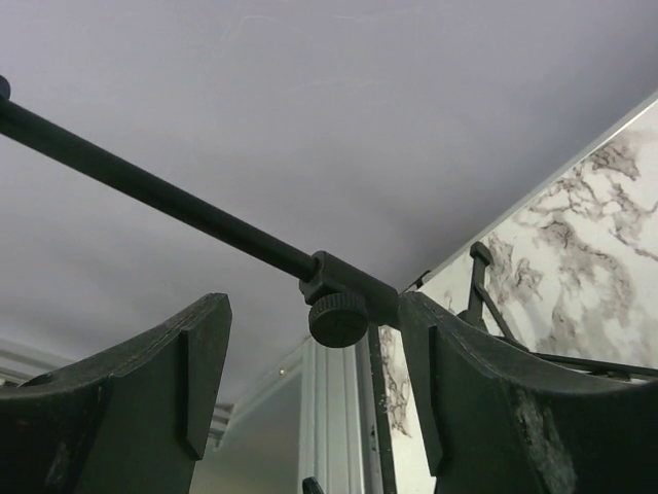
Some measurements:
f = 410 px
What's the lateral misalignment of the small black knob near (339, 316) relative to the jaws? Roughly is fine.
=> Approximately 1cm right.
